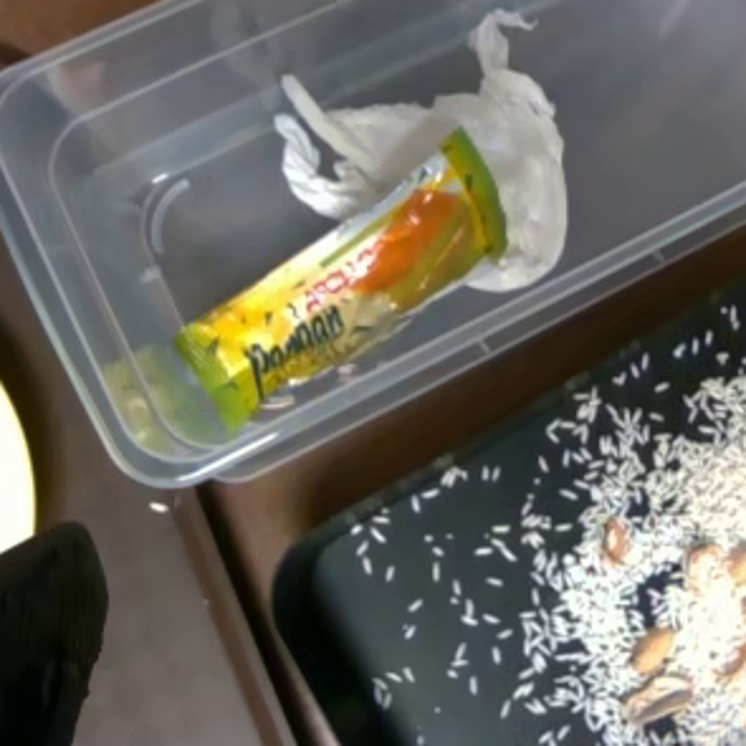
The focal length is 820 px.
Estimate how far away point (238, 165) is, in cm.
34.0
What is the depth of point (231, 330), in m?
0.308
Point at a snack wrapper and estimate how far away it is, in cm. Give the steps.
Position in the image: (327, 307)
Edges: (320, 241), (388, 335)
Size in pixels = √((388 - 320)² + (335 - 241)²) = 116 px
Physical size ≈ 4.3 cm
Depth = focal length · physical size / size in pixels = 820 · 4.3 / 116 = 30.4 cm
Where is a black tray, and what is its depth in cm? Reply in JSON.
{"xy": [332, 623], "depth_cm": 31.5}
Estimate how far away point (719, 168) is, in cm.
36.3
